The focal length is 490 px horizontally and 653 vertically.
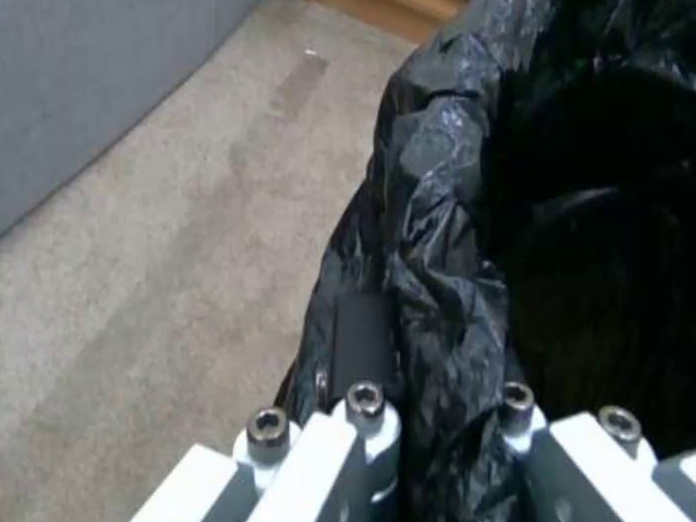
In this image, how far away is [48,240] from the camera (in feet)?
1.749

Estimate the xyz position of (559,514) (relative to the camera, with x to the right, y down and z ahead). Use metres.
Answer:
(0.037, 0.034, 0.084)

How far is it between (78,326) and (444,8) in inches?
33.88

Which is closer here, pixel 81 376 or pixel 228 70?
pixel 81 376

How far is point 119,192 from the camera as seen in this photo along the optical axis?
602mm

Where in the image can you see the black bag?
[484,226]

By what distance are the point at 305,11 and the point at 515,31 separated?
971 mm

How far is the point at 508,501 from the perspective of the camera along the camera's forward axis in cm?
9.0

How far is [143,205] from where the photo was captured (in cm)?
59.7

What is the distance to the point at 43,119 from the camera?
526 mm

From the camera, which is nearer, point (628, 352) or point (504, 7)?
point (504, 7)

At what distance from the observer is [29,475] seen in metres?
0.385

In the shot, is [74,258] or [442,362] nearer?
[442,362]

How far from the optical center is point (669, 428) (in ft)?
0.720

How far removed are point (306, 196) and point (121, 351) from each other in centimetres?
29.0

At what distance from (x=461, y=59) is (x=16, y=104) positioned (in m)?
0.509

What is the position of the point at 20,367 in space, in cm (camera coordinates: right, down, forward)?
(-29.1, 7.1, 43.8)

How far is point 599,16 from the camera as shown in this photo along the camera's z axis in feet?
0.505
